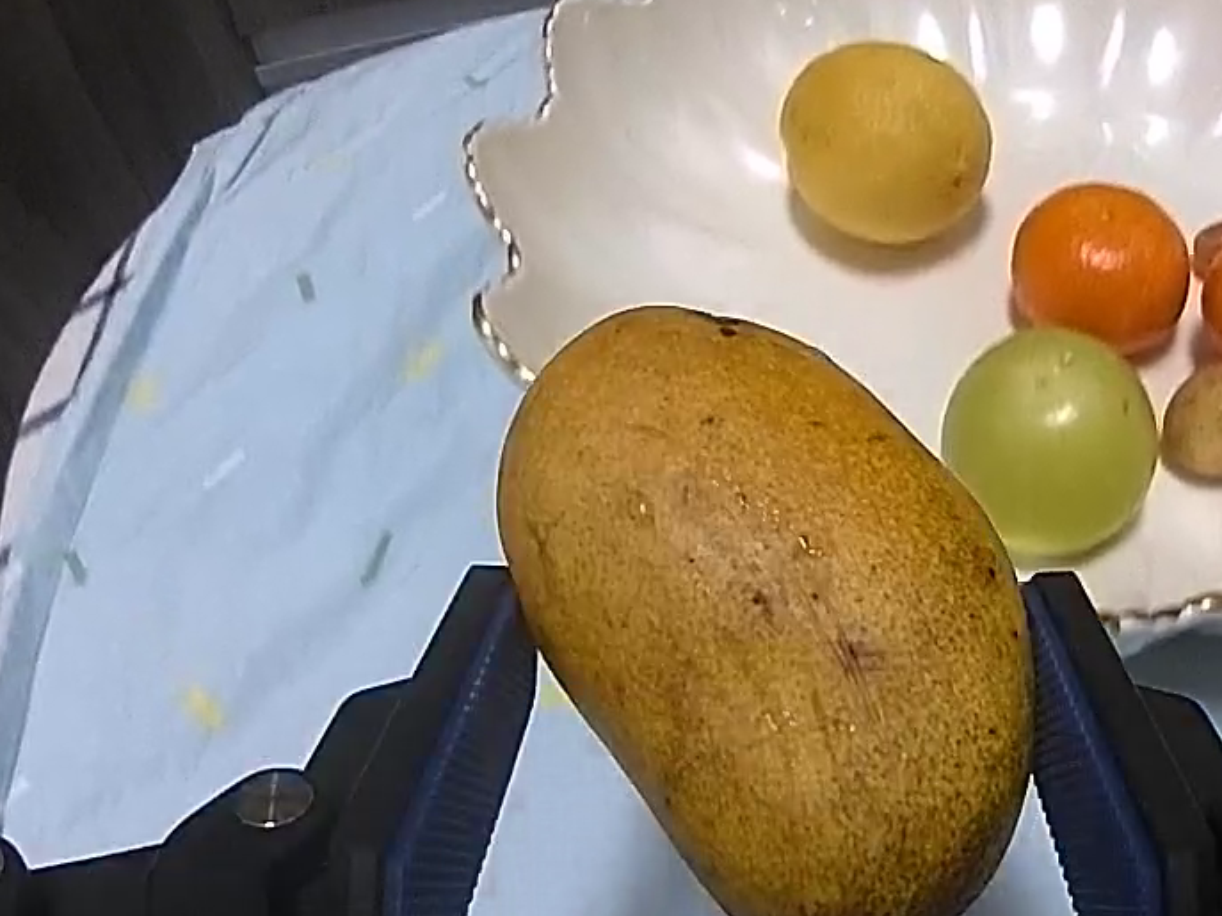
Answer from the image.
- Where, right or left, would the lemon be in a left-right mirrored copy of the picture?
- left
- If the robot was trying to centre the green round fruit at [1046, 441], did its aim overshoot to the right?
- no
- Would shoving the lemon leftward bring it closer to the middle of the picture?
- yes
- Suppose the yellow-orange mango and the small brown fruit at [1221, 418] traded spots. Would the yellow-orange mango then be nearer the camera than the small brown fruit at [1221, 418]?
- no
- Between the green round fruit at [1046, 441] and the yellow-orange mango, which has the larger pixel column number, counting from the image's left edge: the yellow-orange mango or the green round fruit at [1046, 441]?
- the green round fruit
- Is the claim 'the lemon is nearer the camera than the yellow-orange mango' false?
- yes
